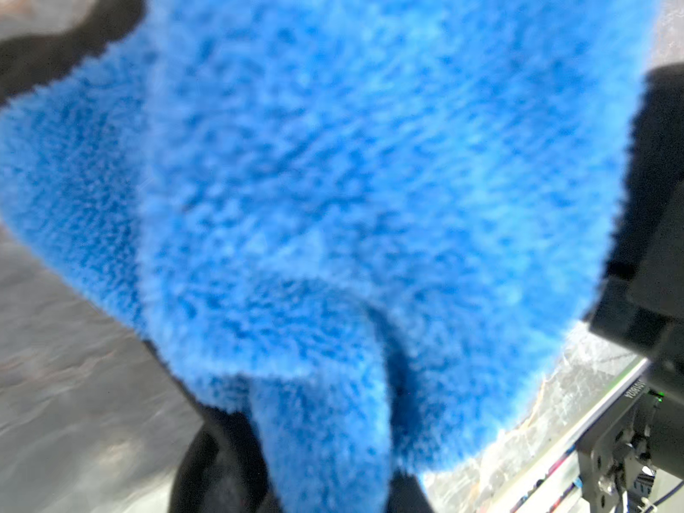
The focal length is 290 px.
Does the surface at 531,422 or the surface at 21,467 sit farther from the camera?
The surface at 531,422 sits farther back.
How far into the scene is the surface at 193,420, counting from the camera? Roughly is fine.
It's roughly 10 centimetres from the lens.
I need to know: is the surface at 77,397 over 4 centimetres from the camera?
Yes
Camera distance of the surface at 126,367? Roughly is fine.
9 centimetres or so.
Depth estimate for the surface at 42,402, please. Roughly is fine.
Roughly 8 centimetres.
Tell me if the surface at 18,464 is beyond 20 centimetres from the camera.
No
